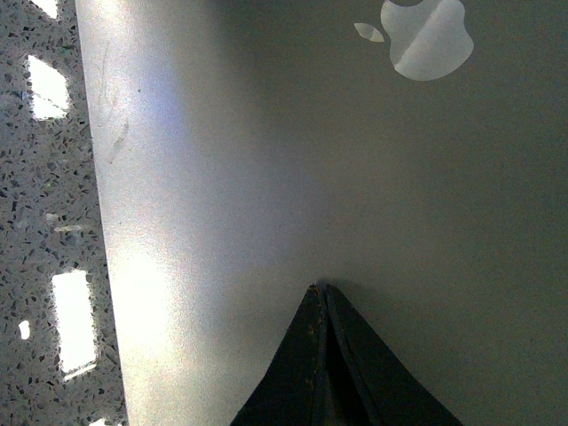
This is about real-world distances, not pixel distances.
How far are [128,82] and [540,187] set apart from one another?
127mm

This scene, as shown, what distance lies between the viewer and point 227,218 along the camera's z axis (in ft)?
0.338

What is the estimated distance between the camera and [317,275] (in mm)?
100

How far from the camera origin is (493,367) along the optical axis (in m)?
0.094

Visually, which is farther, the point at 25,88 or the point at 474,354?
the point at 25,88

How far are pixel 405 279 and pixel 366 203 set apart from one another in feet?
0.078

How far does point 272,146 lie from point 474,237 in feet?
0.206

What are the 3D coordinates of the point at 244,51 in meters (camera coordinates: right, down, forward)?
(-0.012, -0.051, 0.108)

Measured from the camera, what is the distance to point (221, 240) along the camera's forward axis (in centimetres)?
10.2

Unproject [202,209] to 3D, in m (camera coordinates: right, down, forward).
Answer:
(-0.024, -0.002, 0.104)

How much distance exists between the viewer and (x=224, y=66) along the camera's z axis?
0.108 meters

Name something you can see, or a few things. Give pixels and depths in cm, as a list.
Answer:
- apple logo (426, 37): 10.6 cm

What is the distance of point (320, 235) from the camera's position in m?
0.102

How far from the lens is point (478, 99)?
10.3 centimetres

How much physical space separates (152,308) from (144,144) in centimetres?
4.9

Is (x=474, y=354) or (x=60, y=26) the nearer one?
(x=474, y=354)

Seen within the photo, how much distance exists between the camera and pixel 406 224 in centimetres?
10.0
